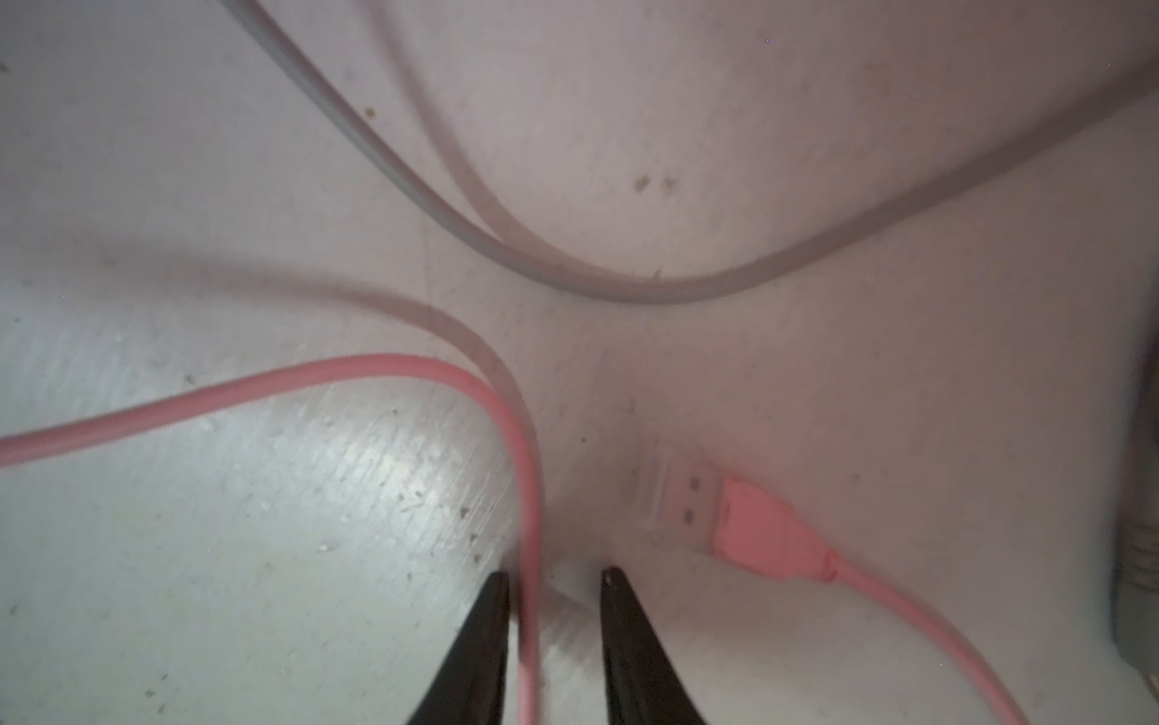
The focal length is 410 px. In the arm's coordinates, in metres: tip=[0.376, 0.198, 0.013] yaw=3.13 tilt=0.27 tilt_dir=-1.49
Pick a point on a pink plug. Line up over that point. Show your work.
Pink plug: at (765, 533)
Spot straight below the gripper: (552, 583)
Gap right in the image: about 0.048 m
Gap up in the image: about 0.014 m
Image right, in the arm's axes = (cos(yaw), sin(yaw)) = (cos(3.13), sin(3.13)) = (-1.000, 0.012)
Image up, in the arm's axes = (-sin(yaw), cos(yaw)) = (-0.012, -1.000)
Move = gap right * image right + gap up * image up = 0.048 * (-1.000, 0.012) + 0.014 * (-0.012, -1.000) = (-0.048, -0.013) m
Goal = tip + move = (0.376, 0.198) + (-0.048, -0.013) = (0.328, 0.185) m
Distance to move = sqrt((-0.048)^2 + (-0.013)^2) = 0.050 m
Lined up already (within 0.02 m)? 0.050 >= 0.02, so no
